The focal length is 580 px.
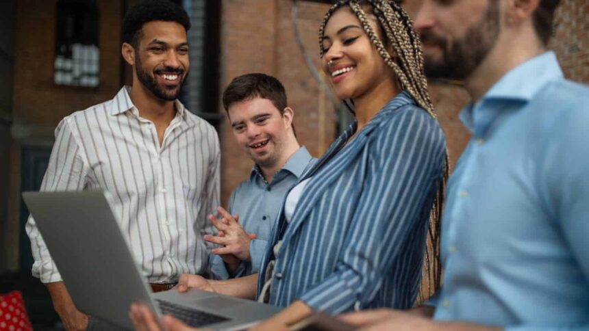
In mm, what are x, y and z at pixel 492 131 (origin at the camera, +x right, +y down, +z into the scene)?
(376, -64, 1103)

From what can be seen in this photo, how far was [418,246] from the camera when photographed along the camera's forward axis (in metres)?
1.60

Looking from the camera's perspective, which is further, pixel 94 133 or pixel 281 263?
pixel 94 133

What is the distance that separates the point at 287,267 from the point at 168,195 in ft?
3.67

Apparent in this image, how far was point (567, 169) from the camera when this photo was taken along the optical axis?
0.90 m

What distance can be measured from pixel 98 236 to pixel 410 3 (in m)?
7.75

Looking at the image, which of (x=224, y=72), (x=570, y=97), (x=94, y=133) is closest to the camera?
(x=570, y=97)

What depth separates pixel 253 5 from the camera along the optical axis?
25.2 feet

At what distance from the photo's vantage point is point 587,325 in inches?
36.5

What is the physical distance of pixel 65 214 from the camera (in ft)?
4.63

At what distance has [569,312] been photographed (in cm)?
97

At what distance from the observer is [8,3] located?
42.6 feet

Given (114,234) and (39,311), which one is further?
(39,311)

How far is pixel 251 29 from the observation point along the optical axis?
7.65 meters

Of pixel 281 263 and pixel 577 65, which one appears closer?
pixel 281 263

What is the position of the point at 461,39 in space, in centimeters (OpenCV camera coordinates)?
(33, -25, 113)

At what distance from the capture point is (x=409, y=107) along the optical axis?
153 centimetres

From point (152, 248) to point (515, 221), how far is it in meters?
1.82

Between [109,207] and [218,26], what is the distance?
6731 mm

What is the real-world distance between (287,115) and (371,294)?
4.94 feet

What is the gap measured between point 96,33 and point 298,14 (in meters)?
7.55

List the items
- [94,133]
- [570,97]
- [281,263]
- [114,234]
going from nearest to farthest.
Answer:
[570,97] → [114,234] → [281,263] → [94,133]

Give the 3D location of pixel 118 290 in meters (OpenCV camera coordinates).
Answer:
(-0.40, 0.29, 1.33)
